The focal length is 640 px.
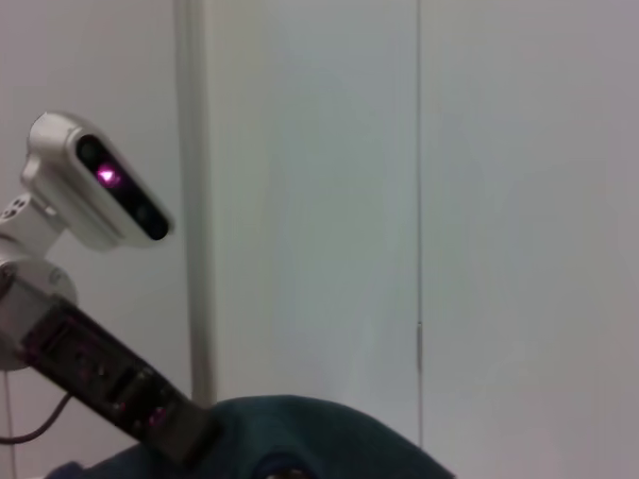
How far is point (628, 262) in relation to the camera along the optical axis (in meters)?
0.399

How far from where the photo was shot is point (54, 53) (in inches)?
51.45

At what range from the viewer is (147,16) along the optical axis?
132.8cm

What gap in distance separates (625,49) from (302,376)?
596 mm

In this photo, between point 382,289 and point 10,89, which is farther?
point 10,89

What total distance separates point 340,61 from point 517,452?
0.430 meters

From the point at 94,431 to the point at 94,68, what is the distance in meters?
0.763

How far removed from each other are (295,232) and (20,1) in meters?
0.842

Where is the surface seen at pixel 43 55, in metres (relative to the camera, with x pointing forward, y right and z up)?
(1.304, -0.551, 0.367)

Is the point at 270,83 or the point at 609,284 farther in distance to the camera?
the point at 270,83

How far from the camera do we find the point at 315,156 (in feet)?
2.539

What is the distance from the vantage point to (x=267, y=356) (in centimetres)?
98.9

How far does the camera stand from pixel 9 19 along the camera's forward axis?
128.7cm

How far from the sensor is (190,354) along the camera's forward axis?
141.7 centimetres

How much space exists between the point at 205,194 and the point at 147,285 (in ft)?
0.788

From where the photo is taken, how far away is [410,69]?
22.71 inches

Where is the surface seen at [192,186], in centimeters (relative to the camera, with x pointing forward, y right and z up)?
(138.0, -27.0, 11.4)

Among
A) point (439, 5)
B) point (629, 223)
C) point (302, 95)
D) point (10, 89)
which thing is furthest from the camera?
point (10, 89)

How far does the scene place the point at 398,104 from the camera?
1.963ft

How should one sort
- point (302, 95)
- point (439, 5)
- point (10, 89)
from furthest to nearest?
1. point (10, 89)
2. point (302, 95)
3. point (439, 5)

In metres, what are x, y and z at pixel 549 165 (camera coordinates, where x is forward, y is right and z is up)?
(0.442, 0.157, 0.051)

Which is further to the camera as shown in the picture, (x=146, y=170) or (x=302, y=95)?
(x=146, y=170)

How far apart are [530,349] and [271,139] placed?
0.541 m
